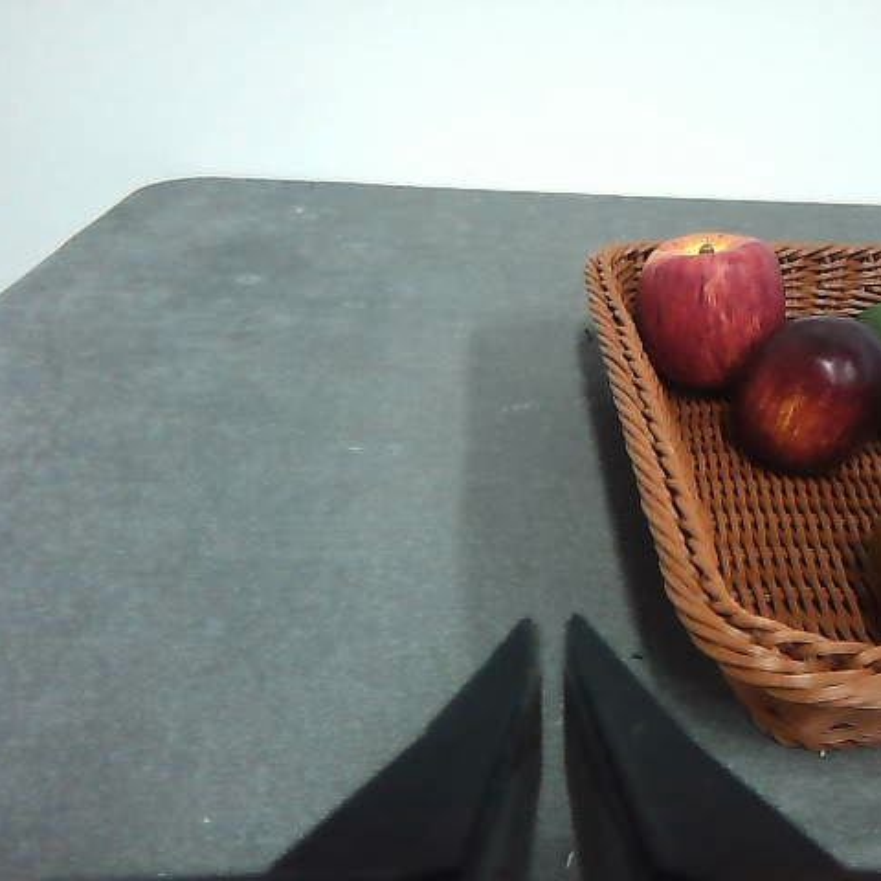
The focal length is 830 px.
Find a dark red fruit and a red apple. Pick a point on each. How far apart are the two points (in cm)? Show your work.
Dark red fruit: pixel (814, 390), depth ~ 32.3 cm
Red apple: pixel (709, 303), depth ~ 36.5 cm
Offset across the image ~ 5.2 cm
Depth offset = 36.5 - 32.3 = 4.2 cm
Distance = sqrt(offset across the image**2 + depth offset**2) = sqrt(5.2**2 + 4.2**2) = 6.7 cm
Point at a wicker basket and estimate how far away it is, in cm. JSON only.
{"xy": [788, 643], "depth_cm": 20.2}
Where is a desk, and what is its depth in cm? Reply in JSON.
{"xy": [230, 478], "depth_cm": 34.2}
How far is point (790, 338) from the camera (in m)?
0.339
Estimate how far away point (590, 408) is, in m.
0.407
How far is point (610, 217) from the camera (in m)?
0.660
